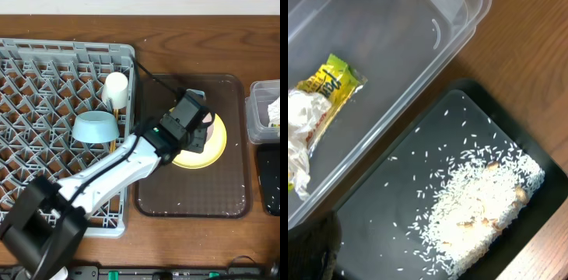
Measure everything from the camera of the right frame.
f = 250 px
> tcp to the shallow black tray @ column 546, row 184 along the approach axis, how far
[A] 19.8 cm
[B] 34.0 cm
[A] 19.8 cm
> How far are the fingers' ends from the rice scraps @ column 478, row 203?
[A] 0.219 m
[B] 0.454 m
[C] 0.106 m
[A] 0.219 m
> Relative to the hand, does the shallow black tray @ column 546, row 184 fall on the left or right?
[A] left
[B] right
[B] right
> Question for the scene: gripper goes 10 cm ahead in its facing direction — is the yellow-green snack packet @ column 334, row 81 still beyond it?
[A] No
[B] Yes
[B] Yes
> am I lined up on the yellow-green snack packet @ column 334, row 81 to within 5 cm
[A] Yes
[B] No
[B] No
